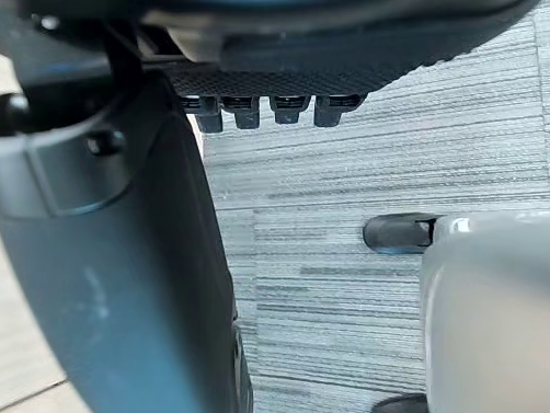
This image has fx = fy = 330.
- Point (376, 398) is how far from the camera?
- 0.569 m.
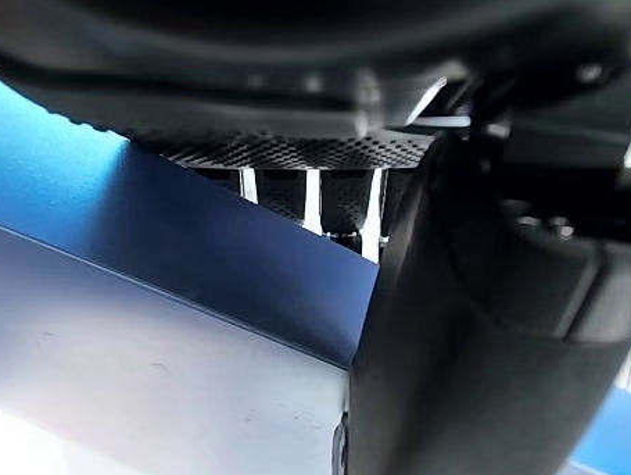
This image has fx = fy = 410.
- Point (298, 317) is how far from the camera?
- 0.080 m.
